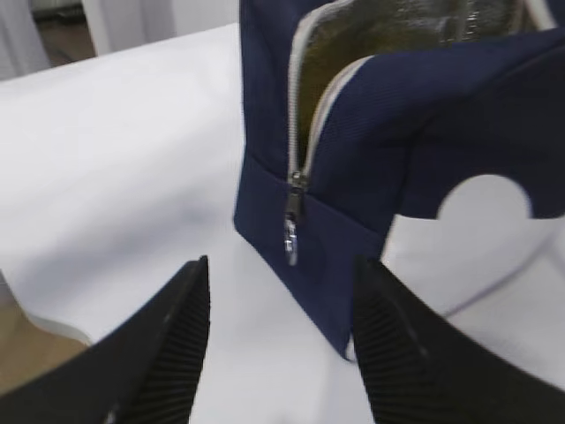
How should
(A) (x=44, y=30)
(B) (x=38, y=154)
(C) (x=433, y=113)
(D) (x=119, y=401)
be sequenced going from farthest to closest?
1. (A) (x=44, y=30)
2. (B) (x=38, y=154)
3. (C) (x=433, y=113)
4. (D) (x=119, y=401)

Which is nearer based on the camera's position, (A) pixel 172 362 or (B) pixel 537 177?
(A) pixel 172 362

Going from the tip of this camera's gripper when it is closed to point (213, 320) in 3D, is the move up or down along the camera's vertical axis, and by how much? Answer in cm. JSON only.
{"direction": "down", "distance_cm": 5.8}

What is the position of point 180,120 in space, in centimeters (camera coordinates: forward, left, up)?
(49.8, 11.9, 8.6)

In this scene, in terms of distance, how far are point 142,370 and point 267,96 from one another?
18.0cm

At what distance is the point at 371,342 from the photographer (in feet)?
0.336

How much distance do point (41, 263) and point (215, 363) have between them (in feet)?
0.552

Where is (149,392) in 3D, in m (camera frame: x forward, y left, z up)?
(0.070, 0.022, -0.032)

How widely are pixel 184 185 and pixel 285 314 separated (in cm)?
16.9

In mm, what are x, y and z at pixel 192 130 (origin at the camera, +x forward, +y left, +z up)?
(480, 101, 72)

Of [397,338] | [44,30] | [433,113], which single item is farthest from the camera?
[44,30]

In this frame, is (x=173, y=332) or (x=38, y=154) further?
(x=38, y=154)

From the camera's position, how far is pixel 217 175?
0.413 m

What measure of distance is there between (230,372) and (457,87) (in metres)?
0.202

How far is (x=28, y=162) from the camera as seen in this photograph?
1.459ft

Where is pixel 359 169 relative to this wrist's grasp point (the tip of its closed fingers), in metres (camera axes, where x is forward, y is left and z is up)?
(0.076, -0.036, 0.037)

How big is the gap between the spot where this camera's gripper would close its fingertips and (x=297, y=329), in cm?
17.5

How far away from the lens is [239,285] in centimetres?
31.4

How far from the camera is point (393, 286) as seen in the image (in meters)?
0.098

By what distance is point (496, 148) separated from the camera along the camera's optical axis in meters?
0.176

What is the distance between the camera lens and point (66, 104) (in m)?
0.534

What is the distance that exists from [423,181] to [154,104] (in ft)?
1.369

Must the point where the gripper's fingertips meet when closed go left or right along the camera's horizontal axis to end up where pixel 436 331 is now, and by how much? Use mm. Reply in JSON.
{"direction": "right", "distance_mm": 30}

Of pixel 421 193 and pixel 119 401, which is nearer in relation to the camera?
pixel 119 401

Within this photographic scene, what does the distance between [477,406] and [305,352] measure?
0.223 meters

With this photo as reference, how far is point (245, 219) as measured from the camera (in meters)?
0.301

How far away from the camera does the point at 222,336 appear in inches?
11.06
